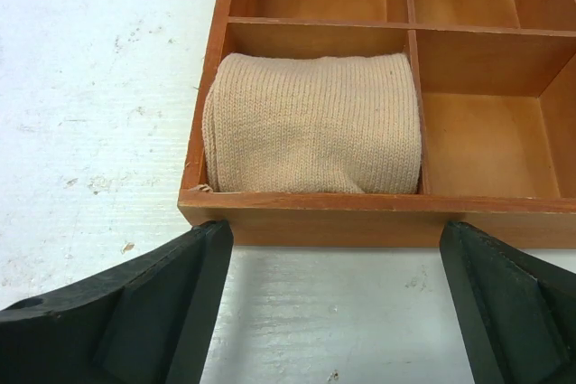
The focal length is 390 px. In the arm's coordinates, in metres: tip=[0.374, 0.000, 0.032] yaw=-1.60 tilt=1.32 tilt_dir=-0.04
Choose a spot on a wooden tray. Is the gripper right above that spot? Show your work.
Wooden tray: pixel (575, 114)
Going straight down, the gripper lands at: (334, 229)
Error right in the image ≈ 0.112 m
Error up in the image ≈ 0.058 m
Image right, in the arm's axes = (cos(yaw), sin(yaw)) = (cos(-1.60), sin(-1.60)) = (-0.029, -1.000)
Image up, in the arm's axes = (-sin(yaw), cos(yaw)) = (1.000, -0.029)
Move = error right × image right + error up × image up = 0.112 × (-0.029, -1.000) + 0.058 × (1.000, -0.029) = (0.055, -0.114) m
Goal = tip + move = (0.374, 0.000) + (0.055, -0.114) = (0.429, -0.114) m
Distance to move = √(0.055² + (-0.114)²) = 0.127 m
Lined up (within 0.02 m)? 0.127 ≥ 0.02, so no
